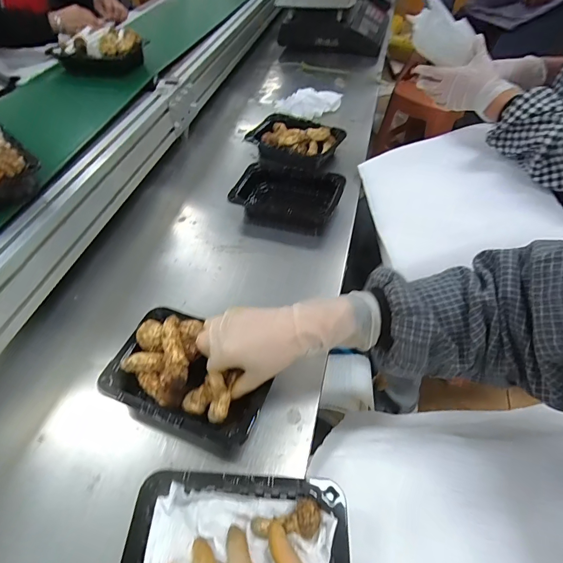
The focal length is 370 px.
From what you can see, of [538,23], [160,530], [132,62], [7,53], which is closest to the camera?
[160,530]

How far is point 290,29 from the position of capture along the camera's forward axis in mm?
1235

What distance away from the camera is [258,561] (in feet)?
1.012

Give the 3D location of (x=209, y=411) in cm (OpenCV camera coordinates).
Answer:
(-7.8, 14.1, 39.7)

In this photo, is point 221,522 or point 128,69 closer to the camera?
point 221,522

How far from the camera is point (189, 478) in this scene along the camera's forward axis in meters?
0.345

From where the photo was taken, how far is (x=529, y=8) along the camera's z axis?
3.413 ft

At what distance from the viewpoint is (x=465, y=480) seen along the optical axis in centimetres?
34.7

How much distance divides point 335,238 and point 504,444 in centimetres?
36.4

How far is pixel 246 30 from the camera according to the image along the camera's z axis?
1207 mm

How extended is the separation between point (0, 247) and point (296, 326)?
468 mm

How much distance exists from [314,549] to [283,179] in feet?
1.899

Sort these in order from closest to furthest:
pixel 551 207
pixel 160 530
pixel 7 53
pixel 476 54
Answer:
pixel 160 530 → pixel 551 207 → pixel 476 54 → pixel 7 53

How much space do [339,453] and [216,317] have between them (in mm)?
206

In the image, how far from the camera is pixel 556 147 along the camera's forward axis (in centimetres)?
54.0

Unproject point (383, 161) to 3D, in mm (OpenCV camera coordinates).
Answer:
(208, -245, 748)

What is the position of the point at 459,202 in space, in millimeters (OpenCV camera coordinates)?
(306, -136, 630)

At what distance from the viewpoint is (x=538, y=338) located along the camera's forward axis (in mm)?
290

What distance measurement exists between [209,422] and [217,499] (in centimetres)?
7.4

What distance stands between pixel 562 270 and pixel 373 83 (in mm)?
980

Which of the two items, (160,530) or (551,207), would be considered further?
(551,207)

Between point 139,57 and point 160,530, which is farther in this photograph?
point 139,57

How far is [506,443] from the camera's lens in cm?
38.1
